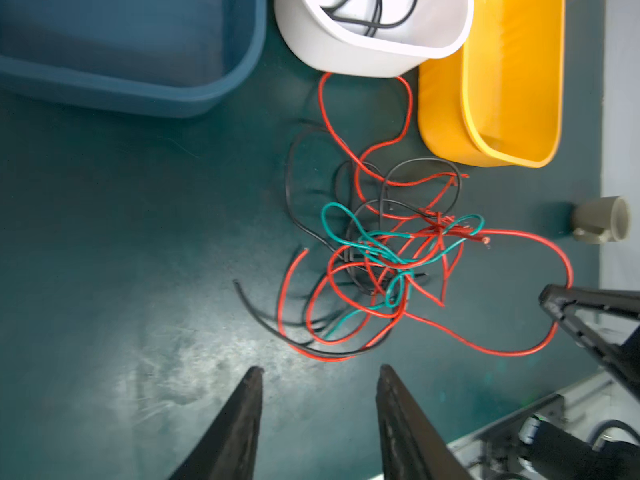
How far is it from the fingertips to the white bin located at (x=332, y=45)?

198 millimetres.

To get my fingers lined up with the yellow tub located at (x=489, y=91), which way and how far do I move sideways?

Right: 224 millimetres.

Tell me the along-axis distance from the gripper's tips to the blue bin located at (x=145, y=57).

147 millimetres.

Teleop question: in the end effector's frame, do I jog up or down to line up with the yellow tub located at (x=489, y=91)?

Up.

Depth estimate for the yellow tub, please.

341 millimetres.

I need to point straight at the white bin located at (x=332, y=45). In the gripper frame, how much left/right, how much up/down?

Right: 14 millimetres; up: 112 millimetres.

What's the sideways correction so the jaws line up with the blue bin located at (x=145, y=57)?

Left: 111 millimetres.

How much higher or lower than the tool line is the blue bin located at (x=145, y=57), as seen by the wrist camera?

Up: 104 millimetres.

